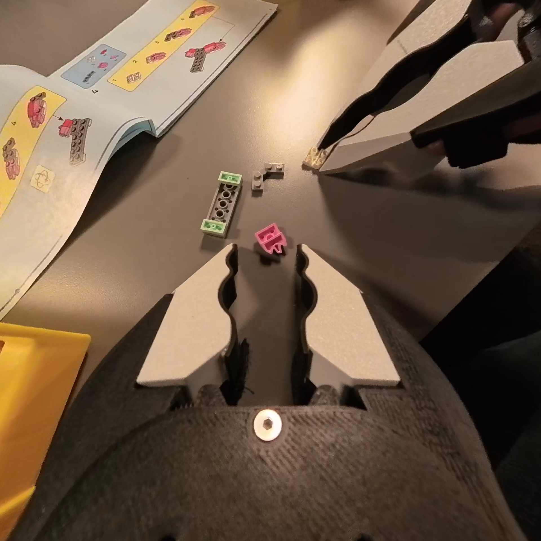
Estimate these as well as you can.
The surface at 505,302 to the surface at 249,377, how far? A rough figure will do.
Estimated: 12 in.
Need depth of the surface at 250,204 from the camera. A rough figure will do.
Its depth is about 7 in.
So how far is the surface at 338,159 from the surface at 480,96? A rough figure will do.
Straight line: 3 in.
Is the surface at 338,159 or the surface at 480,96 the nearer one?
The surface at 480,96 sits closer.
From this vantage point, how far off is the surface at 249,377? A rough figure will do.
Roughly 5 in from the viewpoint.
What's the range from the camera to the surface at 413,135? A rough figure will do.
5 in.
